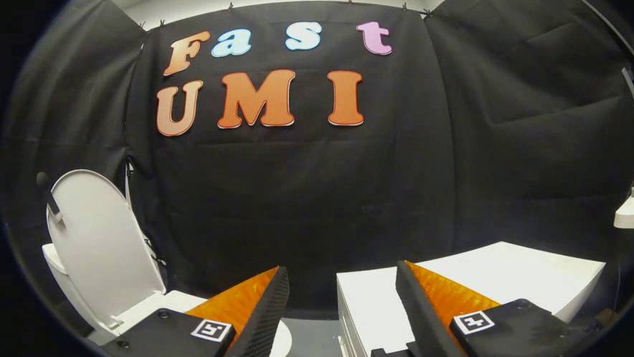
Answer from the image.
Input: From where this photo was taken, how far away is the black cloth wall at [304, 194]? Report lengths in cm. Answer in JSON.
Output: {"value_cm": 114.0}
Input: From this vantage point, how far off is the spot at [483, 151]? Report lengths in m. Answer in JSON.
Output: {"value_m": 0.936}
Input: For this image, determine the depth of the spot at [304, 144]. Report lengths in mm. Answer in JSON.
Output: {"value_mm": 1128}
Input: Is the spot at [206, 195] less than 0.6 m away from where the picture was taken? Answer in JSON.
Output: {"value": false}
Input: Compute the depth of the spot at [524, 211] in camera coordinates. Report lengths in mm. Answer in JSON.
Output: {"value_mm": 716}
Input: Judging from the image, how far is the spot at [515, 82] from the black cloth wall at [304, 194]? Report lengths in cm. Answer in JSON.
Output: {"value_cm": 121.4}
